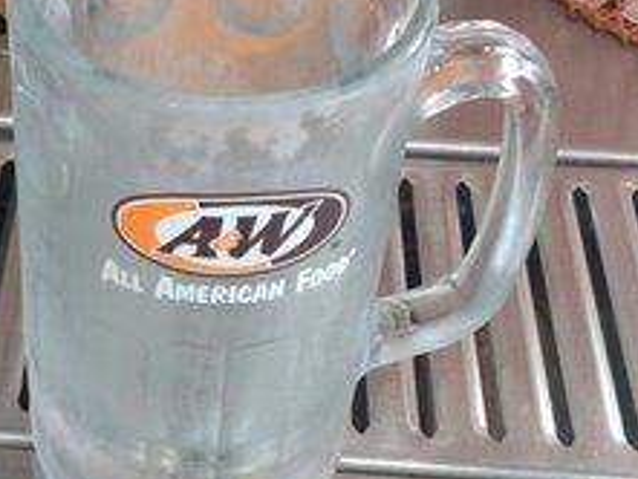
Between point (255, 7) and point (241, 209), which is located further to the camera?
point (255, 7)

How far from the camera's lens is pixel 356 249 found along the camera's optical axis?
1.06 ft

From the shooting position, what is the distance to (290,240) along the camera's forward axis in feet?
0.99

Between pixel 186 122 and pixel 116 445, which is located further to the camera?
pixel 116 445

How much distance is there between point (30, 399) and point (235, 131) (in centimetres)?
15

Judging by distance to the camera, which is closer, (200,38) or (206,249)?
(206,249)

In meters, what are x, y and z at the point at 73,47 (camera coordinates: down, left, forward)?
(-0.04, 0.05, 0.31)

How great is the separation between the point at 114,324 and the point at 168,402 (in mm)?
29

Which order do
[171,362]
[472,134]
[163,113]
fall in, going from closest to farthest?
[163,113]
[171,362]
[472,134]

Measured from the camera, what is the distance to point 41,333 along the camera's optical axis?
1.16 feet

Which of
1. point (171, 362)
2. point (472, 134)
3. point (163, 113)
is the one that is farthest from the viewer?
point (472, 134)

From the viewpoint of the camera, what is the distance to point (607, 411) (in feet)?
1.41

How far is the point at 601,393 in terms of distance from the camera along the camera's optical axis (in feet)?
1.42

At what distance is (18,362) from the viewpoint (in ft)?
1.38

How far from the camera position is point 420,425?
419mm

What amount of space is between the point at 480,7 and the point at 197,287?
300mm

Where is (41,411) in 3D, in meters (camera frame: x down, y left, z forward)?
(0.05, 0.07, 0.38)

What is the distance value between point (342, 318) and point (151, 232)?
64mm

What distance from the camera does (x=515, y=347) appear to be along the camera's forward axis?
0.44 m

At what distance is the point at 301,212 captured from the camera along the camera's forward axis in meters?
0.30

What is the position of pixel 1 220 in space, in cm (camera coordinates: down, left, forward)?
(-1, 10, 46)

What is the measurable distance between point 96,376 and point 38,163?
60 mm

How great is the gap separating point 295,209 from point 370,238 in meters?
0.04
